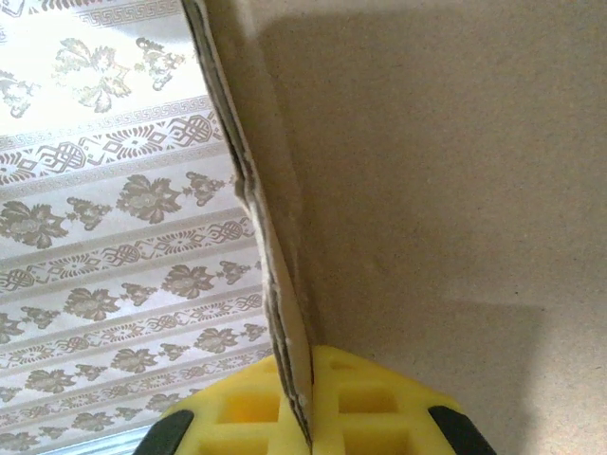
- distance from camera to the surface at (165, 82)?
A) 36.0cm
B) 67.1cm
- A)
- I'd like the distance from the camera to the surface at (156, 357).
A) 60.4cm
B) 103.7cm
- A)
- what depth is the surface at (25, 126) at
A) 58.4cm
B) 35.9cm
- B)
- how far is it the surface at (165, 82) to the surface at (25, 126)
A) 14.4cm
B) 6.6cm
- A)
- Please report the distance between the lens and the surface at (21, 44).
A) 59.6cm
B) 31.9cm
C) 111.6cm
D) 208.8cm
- B)
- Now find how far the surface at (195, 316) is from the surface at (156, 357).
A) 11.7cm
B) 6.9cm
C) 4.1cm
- A)
